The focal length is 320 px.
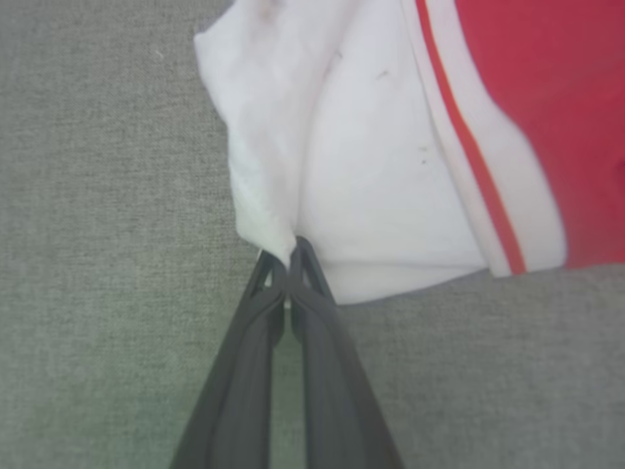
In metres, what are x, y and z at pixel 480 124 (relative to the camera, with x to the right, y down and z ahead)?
(0.061, -0.040, 0.116)

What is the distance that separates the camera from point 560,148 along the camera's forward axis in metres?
0.11

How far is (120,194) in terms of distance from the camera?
0.12 metres

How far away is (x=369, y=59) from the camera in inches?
4.64

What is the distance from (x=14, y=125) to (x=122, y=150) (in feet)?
0.19

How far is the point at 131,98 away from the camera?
0.12m

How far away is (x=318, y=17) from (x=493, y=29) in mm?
66

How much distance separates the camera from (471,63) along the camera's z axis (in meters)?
0.12

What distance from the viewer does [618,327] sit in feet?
0.36

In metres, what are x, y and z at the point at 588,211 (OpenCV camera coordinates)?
(0.095, -0.008, 0.110)

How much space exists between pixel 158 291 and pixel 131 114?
7.2 centimetres

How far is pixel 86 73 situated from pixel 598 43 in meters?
0.21

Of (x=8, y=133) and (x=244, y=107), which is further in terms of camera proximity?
(x=8, y=133)

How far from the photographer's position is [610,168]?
11.1 centimetres

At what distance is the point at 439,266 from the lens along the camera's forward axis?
0.11 metres

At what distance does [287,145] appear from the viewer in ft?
0.36

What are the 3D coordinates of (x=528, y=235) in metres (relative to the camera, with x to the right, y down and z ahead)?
(0.075, 0.000, 0.113)

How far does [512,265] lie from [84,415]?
0.533ft
